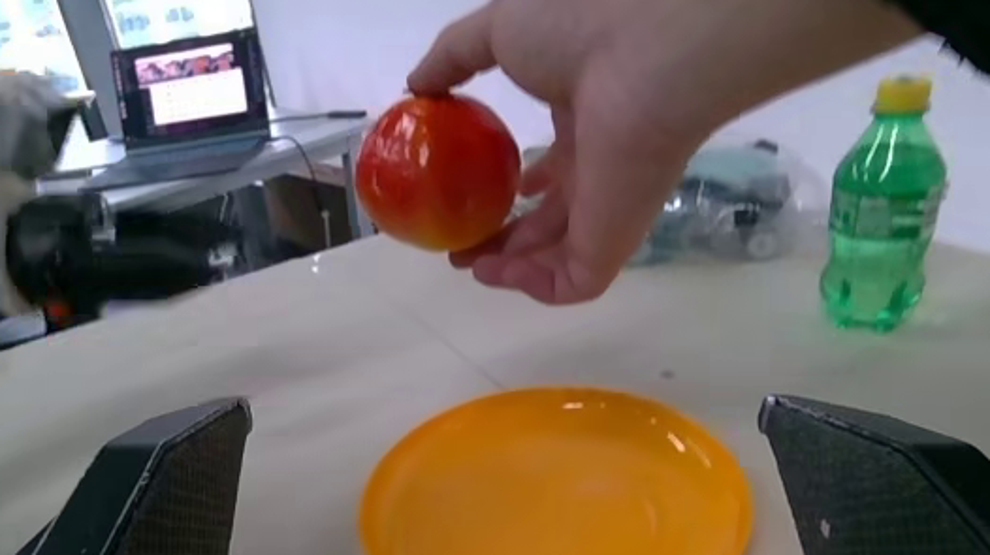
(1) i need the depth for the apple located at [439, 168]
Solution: About 26.1 centimeters.
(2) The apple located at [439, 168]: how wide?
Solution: About 6.0 centimeters.
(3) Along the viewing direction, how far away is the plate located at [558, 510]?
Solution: About 39.4 centimeters.
